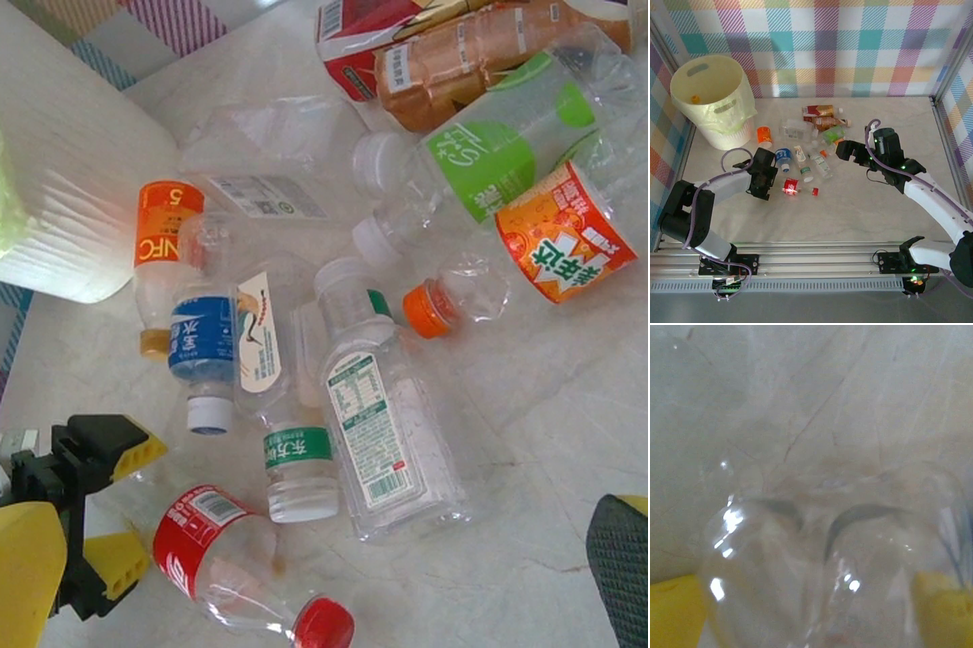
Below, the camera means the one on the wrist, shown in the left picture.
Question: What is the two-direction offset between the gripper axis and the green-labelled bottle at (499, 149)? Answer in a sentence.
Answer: It needs 8.9 cm to the right and 3.5 cm up.

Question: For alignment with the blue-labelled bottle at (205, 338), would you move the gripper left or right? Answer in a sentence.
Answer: It's left for the blue-labelled bottle at (205, 338).

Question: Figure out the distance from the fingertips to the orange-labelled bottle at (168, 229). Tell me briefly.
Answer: About 38.6 cm from the orange-labelled bottle at (168, 229).

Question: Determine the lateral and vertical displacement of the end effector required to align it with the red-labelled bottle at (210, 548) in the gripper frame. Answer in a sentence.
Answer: Translate 6.2 cm to the left and 17.2 cm down.

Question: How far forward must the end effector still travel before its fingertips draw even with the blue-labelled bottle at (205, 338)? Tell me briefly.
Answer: Estimated 25.0 cm.

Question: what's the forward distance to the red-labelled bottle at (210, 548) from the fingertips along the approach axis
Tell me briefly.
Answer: About 14.5 cm, forward only.

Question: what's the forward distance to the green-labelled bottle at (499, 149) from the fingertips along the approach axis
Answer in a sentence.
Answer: That'd be 20.9 cm.

